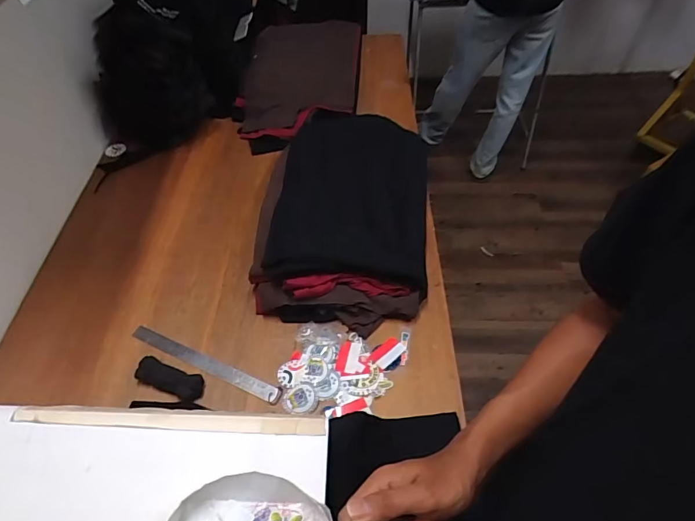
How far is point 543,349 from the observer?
459mm

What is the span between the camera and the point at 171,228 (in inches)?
40.12

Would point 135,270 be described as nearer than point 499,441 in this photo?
No

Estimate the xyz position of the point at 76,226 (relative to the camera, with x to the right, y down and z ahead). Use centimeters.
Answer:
(-61.9, -7.7, 99.7)

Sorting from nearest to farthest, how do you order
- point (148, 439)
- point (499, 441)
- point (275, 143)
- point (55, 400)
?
point (499, 441)
point (148, 439)
point (55, 400)
point (275, 143)

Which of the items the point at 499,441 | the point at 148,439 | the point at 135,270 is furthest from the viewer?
the point at 135,270

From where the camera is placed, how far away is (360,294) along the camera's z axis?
34.11 inches

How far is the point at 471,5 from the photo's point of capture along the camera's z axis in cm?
201.5

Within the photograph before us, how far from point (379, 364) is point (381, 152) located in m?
0.650

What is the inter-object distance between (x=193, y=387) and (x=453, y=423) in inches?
18.11

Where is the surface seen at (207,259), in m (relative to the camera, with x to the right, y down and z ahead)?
(-0.314, -0.001, 0.980)

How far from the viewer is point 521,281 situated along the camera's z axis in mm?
1932

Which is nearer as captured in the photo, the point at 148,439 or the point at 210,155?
the point at 148,439

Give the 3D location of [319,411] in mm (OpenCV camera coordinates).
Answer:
(-49, 269, 772)

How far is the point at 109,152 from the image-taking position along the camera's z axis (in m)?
1.227

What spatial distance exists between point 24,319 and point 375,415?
2.358 feet

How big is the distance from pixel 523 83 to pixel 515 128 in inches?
9.68

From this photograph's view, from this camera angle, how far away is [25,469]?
1.765ft

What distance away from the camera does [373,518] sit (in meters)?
0.345

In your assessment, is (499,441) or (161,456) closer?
(499,441)

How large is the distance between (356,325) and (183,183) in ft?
1.940

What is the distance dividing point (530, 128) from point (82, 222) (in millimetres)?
2185

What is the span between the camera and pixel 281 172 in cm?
109.8
